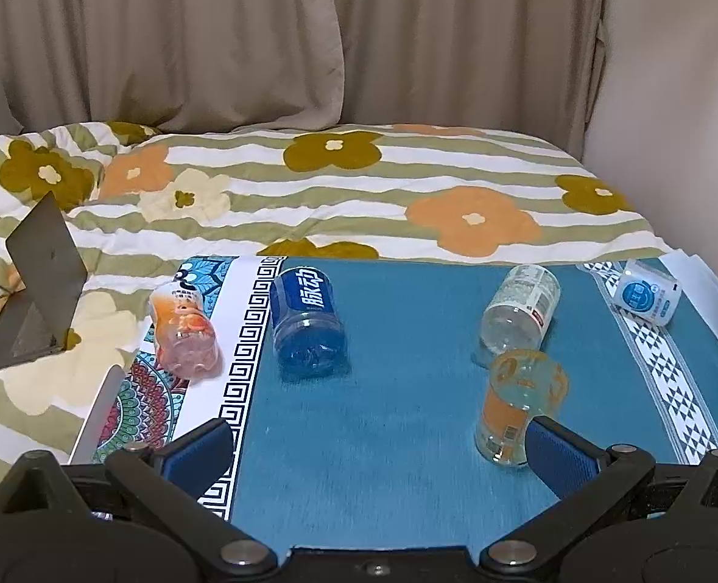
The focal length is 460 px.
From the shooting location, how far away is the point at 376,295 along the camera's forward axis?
486 millimetres

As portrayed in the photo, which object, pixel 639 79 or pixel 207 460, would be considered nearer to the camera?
pixel 207 460

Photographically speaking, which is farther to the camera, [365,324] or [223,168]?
[223,168]

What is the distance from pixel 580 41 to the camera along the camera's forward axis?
1.194 meters

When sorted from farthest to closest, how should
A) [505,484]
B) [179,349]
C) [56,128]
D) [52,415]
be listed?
1. [56,128]
2. [52,415]
3. [179,349]
4. [505,484]

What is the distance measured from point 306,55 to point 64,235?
0.854 metres

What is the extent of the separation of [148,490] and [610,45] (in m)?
1.550

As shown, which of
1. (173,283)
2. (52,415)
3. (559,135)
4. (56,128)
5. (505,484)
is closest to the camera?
(505,484)

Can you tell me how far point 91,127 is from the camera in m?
1.272

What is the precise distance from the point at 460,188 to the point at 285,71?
2.251 ft

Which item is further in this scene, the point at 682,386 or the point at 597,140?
the point at 597,140

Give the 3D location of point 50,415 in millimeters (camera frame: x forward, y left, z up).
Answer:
(551, 469, -179)

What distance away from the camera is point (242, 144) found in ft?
3.950

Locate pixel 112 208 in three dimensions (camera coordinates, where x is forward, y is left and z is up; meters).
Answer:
(1.011, 0.620, 0.216)

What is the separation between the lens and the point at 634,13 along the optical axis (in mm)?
951

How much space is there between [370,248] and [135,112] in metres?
1.128

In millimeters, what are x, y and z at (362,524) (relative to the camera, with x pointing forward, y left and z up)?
(293, -1, -165)

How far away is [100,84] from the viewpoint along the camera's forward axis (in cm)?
126.2

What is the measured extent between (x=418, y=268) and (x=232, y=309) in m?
0.214

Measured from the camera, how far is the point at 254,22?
1.169 metres

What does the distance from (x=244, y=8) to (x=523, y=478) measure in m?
1.378

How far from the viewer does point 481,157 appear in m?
1.160

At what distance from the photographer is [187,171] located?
112.9cm
